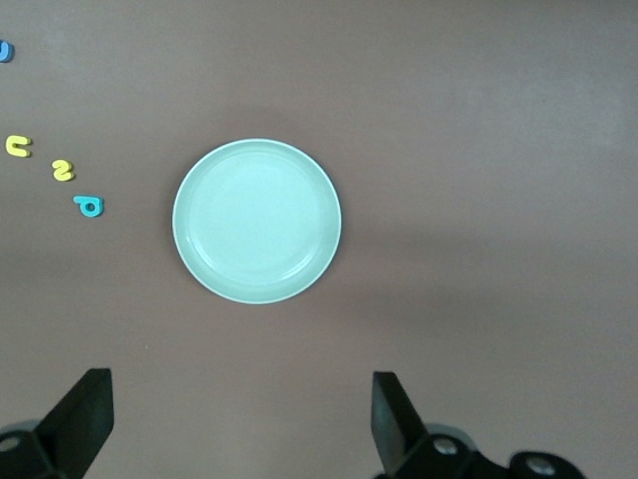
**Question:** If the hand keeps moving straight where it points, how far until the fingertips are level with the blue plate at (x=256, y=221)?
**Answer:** 379 millimeters

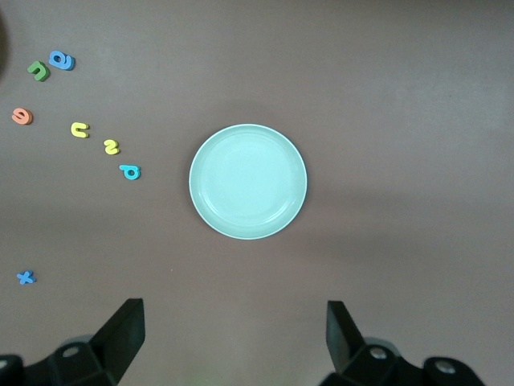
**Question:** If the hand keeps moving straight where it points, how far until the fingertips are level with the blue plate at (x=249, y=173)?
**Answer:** 383 millimeters

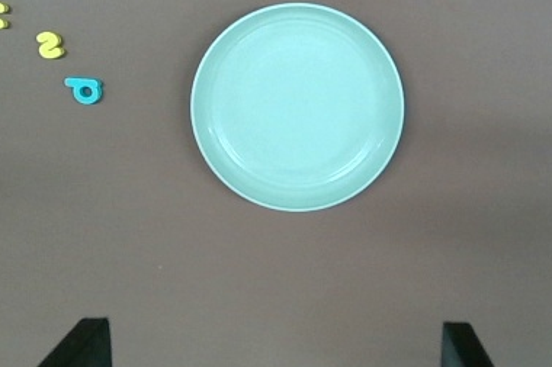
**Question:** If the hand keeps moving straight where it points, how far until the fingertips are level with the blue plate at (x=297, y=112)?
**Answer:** 385 millimeters

